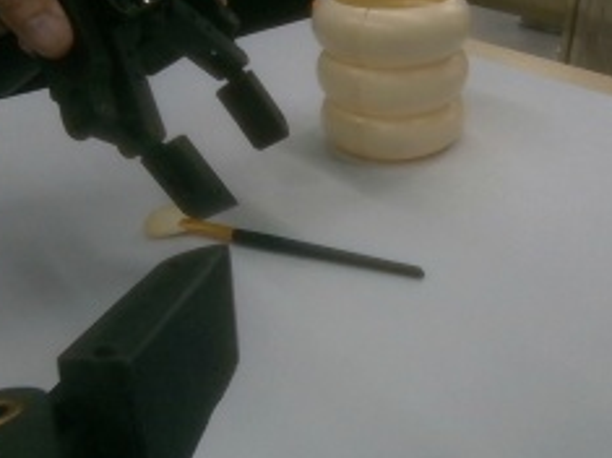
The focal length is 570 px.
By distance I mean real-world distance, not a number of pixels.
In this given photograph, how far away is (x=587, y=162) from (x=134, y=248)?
288mm

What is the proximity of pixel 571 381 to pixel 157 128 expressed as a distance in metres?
0.202

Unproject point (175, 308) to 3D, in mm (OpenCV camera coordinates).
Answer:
(-17, 11, 80)

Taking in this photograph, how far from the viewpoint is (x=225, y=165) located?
39.3 centimetres

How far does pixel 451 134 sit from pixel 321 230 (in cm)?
11.8

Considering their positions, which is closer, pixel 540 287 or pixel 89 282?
pixel 540 287

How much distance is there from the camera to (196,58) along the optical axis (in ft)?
0.956

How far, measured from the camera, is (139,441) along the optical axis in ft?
0.230

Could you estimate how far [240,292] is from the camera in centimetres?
28.7

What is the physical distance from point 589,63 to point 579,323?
54.61 inches

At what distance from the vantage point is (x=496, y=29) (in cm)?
154.2

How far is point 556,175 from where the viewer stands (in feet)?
1.141

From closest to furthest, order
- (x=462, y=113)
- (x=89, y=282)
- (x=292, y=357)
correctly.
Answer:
1. (x=292, y=357)
2. (x=89, y=282)
3. (x=462, y=113)

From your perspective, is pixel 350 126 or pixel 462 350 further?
pixel 350 126

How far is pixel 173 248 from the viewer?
1.053 feet

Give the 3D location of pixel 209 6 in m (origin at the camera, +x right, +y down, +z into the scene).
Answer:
(-0.046, -0.110, 0.289)

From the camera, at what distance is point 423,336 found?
0.818ft

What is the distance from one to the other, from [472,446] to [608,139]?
27.9 centimetres

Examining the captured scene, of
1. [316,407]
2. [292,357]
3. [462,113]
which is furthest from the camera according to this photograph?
[462,113]

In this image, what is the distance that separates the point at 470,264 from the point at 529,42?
140.8cm

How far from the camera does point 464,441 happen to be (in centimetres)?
20.4

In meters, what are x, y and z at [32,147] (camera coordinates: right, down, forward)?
(-0.191, -0.058, 0.433)
